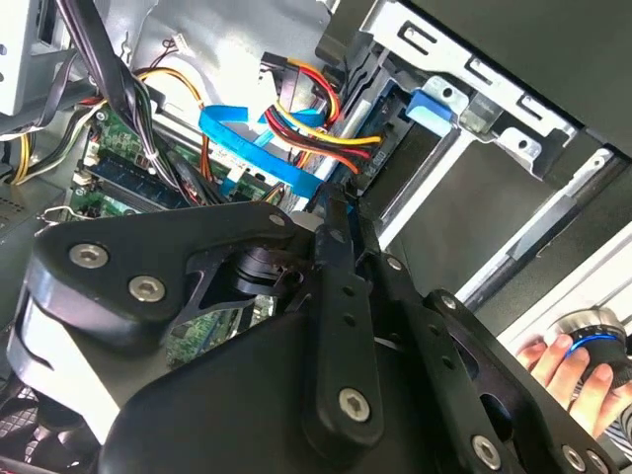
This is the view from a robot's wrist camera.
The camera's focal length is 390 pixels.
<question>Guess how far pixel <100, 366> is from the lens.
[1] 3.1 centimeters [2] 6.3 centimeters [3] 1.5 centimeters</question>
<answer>[2]</answer>
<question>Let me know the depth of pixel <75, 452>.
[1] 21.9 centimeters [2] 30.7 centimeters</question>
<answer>[2]</answer>
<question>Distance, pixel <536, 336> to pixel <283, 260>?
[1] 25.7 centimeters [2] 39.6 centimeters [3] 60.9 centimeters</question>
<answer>[2]</answer>
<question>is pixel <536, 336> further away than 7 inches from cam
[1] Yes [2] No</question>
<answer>[1]</answer>
